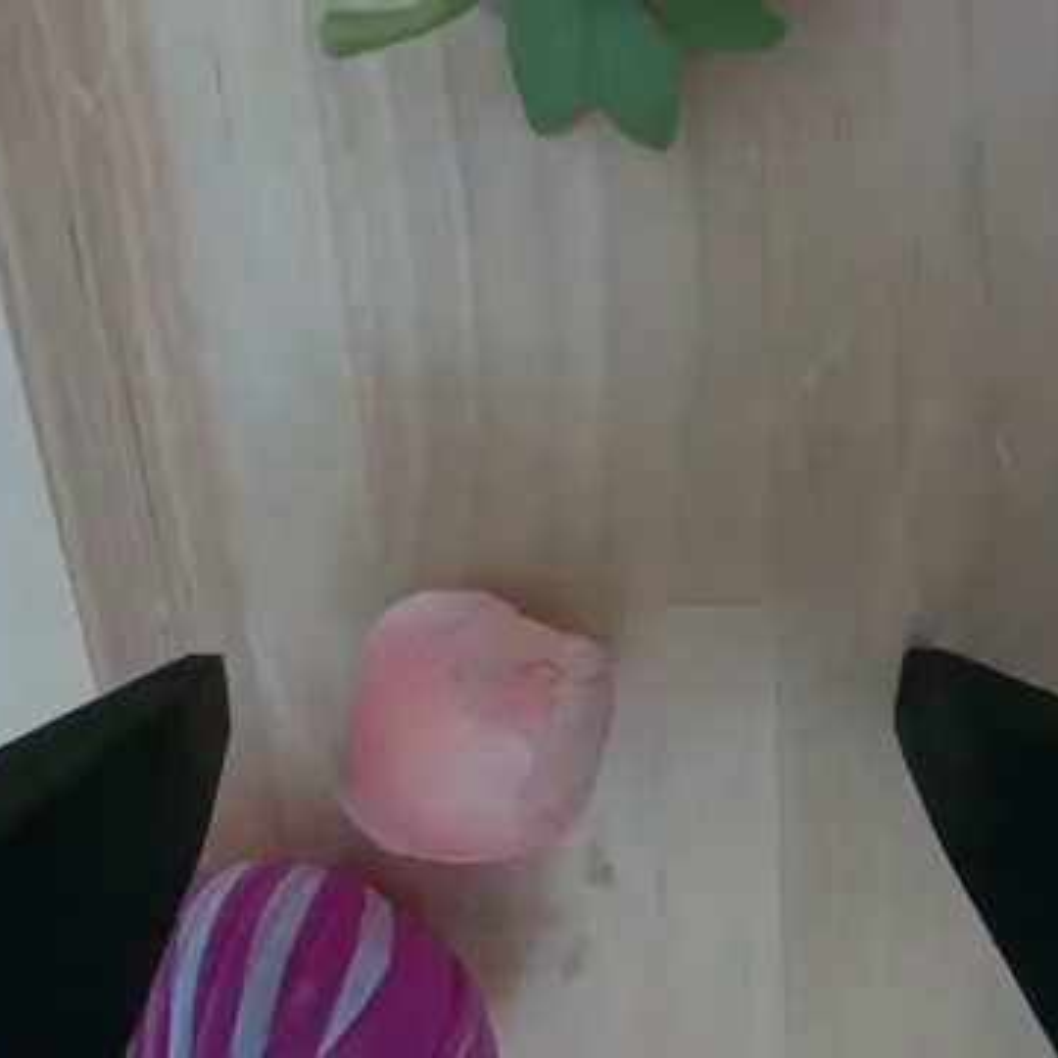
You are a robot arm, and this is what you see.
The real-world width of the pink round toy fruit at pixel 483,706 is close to 28 mm.
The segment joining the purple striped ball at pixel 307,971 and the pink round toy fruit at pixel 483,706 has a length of 37 mm.
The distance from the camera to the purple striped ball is 107 mm.
